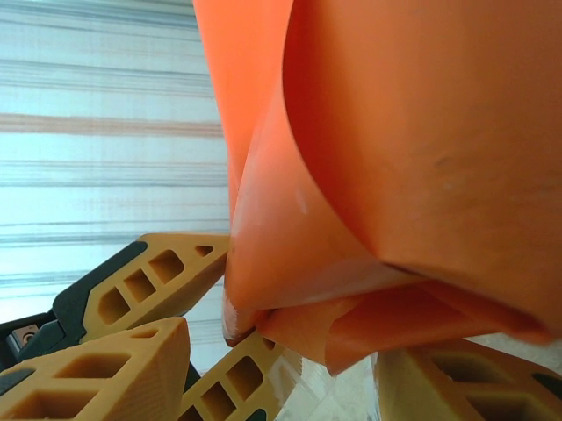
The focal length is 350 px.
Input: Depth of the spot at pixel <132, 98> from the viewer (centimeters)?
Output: 69.8cm
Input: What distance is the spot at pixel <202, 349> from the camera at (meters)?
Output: 0.726m
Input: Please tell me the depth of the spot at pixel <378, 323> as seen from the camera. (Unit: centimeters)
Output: 6.2cm
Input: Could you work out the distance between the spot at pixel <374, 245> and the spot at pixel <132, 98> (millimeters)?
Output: 762mm
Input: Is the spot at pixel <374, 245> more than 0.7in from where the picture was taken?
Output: yes
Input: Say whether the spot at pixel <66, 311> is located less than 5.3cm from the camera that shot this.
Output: no
